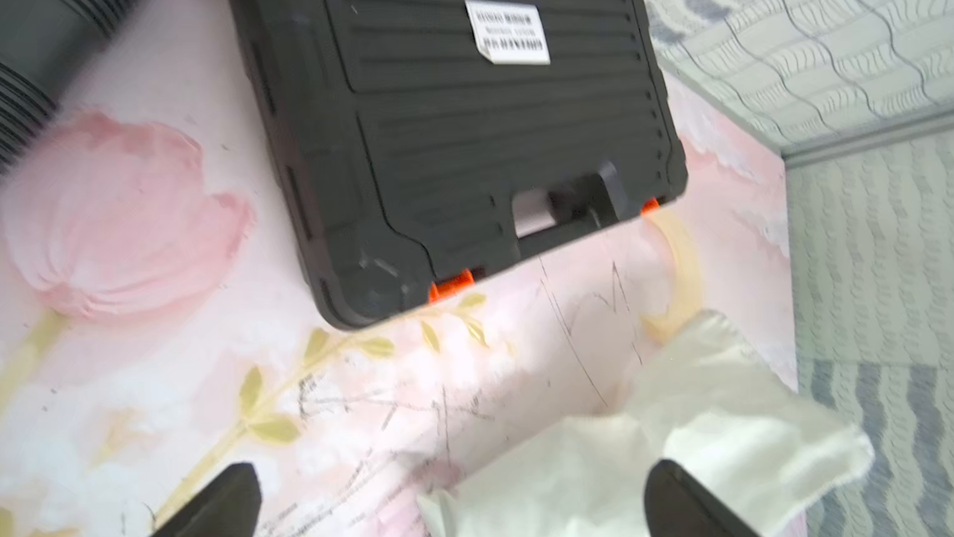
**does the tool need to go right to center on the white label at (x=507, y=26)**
yep

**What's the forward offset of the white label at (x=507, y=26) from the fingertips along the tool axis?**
Roughly 27.5 centimetres.

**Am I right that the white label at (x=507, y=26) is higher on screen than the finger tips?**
Yep.

